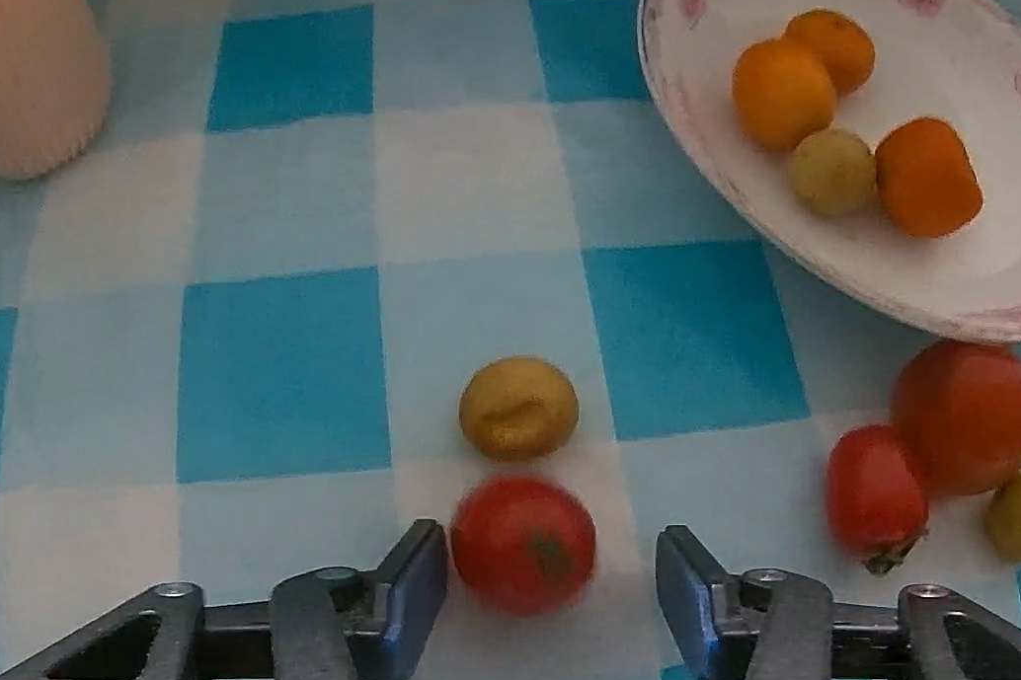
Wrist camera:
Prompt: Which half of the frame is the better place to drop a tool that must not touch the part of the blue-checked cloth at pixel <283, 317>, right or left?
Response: right

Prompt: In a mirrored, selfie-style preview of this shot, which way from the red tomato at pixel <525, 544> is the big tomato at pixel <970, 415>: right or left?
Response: left

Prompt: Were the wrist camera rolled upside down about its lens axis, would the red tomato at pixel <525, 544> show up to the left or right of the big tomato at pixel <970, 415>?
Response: right

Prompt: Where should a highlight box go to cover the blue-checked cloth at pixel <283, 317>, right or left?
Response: left

